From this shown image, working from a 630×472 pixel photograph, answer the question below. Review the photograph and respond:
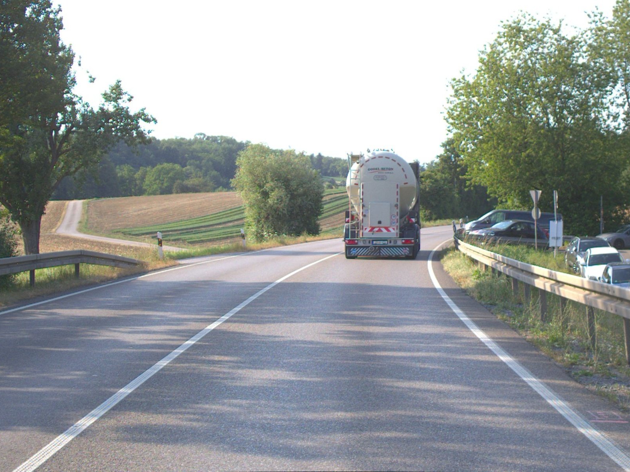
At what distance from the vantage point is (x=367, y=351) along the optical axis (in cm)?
1496

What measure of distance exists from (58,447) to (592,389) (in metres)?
5.07

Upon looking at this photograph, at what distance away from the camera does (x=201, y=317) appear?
65.0ft

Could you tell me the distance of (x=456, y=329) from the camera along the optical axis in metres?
17.8

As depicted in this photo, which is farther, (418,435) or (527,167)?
(527,167)

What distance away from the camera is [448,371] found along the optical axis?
1315cm

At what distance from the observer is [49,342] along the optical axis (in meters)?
16.0

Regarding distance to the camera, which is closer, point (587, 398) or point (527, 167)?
point (587, 398)

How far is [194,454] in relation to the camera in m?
8.49

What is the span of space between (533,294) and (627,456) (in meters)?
15.7

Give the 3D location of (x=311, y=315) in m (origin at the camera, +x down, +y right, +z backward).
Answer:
(1.17, -0.05, -20.00)

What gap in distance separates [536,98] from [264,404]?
6898 cm

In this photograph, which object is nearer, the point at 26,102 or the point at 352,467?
the point at 352,467

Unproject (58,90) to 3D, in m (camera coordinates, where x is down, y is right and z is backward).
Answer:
(-3.36, -5.93, -31.30)

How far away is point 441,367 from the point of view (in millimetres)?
13407

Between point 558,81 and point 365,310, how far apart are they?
58778 millimetres

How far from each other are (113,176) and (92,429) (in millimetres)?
51324

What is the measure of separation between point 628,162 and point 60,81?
53.4 metres

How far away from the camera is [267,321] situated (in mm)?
19085

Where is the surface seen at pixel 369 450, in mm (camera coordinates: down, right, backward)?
(1369, 349, -8640)

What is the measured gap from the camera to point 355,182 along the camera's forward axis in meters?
47.3

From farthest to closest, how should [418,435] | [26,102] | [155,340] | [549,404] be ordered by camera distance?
[26,102]
[155,340]
[549,404]
[418,435]

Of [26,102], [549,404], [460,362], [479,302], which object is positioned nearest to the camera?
[549,404]
